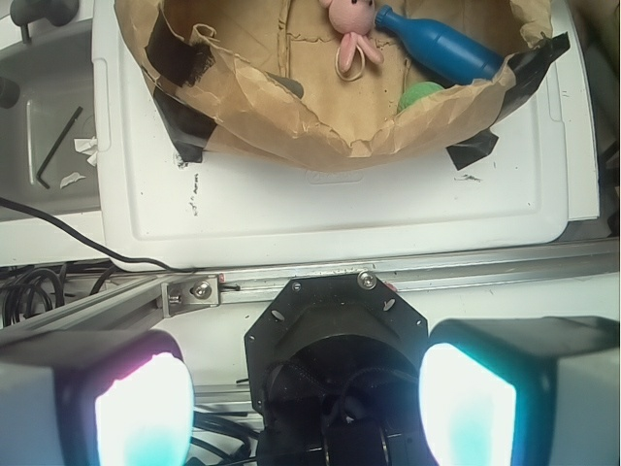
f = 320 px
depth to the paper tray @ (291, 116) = 15.2 cm
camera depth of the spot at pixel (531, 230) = 27.3 cm
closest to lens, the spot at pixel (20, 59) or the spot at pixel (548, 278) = the spot at pixel (548, 278)
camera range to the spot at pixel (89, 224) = 32.7 cm
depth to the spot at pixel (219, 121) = 18.0 cm
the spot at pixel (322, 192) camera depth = 28.9 cm
